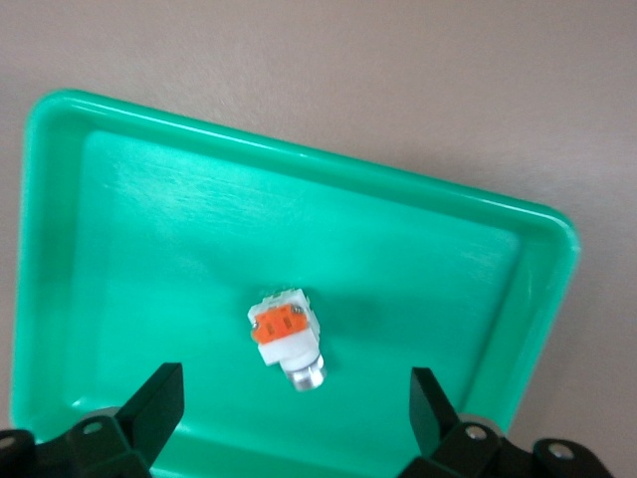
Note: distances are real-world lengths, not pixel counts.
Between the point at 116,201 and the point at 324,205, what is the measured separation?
0.451ft

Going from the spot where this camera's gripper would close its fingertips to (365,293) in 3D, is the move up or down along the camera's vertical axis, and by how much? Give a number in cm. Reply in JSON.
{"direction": "up", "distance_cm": 2.8}

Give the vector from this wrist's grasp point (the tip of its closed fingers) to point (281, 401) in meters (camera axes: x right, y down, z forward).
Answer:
(-0.020, 0.056, 0.123)

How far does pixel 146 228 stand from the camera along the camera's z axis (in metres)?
0.26

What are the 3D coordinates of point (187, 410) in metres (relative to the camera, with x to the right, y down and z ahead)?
(-0.102, 0.127, 0.291)

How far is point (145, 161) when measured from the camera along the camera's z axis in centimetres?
24.7

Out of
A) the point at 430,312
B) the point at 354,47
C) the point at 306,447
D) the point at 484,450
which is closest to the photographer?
the point at 484,450

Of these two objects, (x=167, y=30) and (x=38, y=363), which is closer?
(x=167, y=30)

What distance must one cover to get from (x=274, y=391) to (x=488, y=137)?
9.00 inches

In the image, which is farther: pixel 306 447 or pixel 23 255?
pixel 306 447

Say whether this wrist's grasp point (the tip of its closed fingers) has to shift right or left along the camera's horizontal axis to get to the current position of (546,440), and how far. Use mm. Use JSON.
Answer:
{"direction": "right", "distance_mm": 70}

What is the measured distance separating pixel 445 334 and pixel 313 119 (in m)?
0.17

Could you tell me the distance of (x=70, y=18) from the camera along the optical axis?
0.750 feet

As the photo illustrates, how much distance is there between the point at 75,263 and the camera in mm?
264

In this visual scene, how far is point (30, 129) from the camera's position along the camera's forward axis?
220mm

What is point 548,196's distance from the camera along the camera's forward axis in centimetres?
24.7

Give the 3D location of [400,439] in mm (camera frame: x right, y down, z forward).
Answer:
(60, 149, 292)

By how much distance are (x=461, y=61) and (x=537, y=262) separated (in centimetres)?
13.4

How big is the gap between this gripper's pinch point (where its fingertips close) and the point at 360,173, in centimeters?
12.3

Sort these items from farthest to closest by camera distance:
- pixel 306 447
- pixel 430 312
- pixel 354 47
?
pixel 306 447
pixel 430 312
pixel 354 47

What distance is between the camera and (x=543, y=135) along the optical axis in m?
0.24

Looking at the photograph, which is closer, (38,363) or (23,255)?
(23,255)

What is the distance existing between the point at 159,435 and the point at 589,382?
0.29 metres

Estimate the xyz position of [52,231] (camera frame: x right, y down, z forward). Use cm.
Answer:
(-17.4, -0.8, 24.7)

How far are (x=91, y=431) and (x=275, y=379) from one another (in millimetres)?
190

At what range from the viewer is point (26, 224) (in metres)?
0.23

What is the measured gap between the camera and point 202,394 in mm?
287
